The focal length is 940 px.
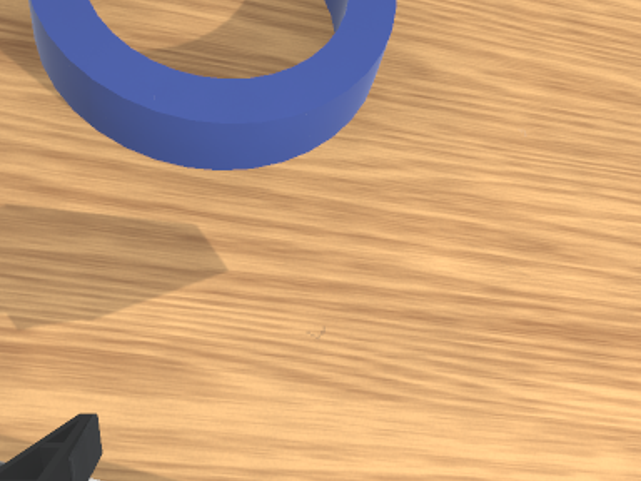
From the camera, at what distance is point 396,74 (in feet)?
0.976

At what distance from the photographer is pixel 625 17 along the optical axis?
1.072 feet

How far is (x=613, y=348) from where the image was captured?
0.266 meters

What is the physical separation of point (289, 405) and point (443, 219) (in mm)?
74

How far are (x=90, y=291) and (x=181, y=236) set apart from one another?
0.028 meters

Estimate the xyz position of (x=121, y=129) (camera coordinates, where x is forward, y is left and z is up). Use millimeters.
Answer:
(262, 54, 30)

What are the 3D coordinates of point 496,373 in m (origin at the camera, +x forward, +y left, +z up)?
(0.256, -0.049, -0.037)

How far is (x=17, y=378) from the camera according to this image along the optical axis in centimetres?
23.5

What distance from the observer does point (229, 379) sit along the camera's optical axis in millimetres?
243

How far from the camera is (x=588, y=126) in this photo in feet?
0.989

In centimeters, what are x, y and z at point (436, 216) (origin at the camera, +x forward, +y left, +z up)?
(27.6, -3.4, 0.7)

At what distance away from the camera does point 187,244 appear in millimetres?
259

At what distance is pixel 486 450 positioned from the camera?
0.806ft

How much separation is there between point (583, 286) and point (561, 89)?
72mm

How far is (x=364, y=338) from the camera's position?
10.02 inches
